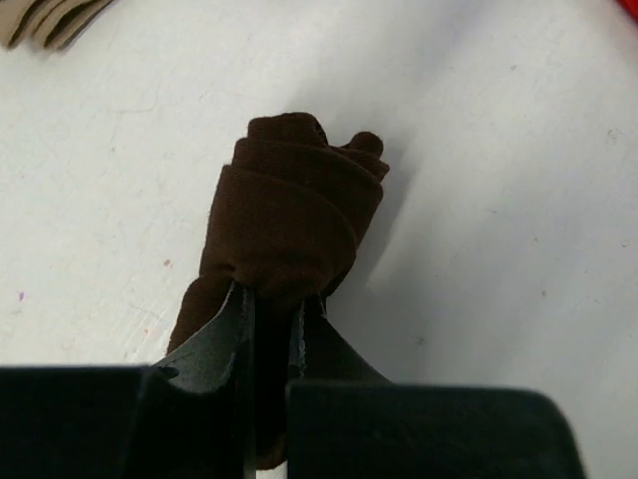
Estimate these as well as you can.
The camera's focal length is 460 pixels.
If you measured from the camera, would the spot at pixel (396, 167) or the spot at pixel (332, 439) be closer?
Answer: The spot at pixel (332, 439).
If you measured from the camera, would the spot at pixel (226, 288) or the spot at pixel (86, 152) be closer?
Answer: The spot at pixel (226, 288).
Let me know the depth of the spot at pixel (150, 249).
Answer: 0.182 m.
How far does the camera sit from the spot at pixel (229, 34)?
Answer: 0.193 m.
